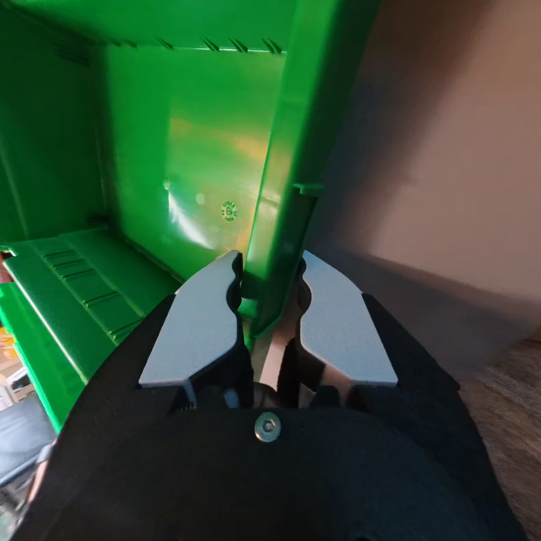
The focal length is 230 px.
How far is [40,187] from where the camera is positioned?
0.234 meters

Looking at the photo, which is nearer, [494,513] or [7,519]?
[494,513]

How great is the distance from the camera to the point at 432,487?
0.041 meters

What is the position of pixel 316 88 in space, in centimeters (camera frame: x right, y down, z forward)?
(1.5, -5.9, 7.3)

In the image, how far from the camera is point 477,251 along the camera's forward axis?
9.6 cm

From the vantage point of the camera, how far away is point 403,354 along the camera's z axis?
69mm

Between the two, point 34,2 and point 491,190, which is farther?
point 34,2

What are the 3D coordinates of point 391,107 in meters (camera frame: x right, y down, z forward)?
(0.053, -0.072, 0.100)

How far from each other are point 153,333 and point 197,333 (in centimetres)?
1.5

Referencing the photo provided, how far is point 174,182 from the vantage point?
0.636 feet

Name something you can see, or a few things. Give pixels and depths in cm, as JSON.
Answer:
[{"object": "empty green bin", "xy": [190, 132], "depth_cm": 16.7}]

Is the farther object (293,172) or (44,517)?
(293,172)

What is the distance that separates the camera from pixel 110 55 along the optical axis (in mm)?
196

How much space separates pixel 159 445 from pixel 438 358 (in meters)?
0.129

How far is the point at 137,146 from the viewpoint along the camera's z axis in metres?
0.212

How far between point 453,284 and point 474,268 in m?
0.010

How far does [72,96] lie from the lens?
0.730 feet
